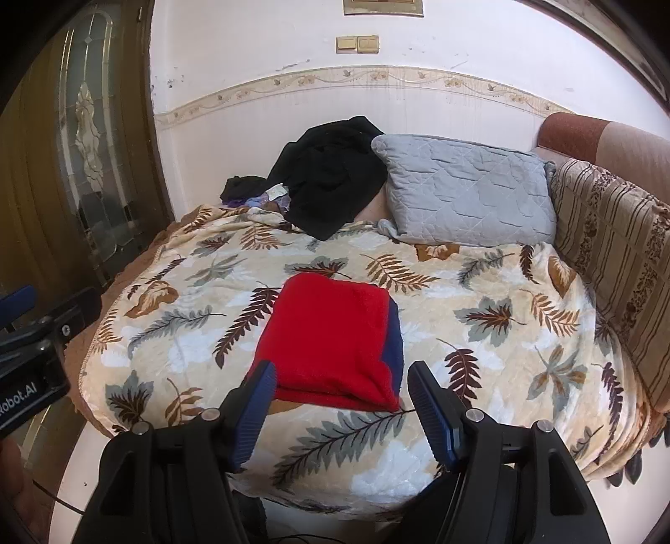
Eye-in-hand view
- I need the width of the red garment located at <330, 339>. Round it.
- 8 inches.
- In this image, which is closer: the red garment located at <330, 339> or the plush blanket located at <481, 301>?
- The red garment.
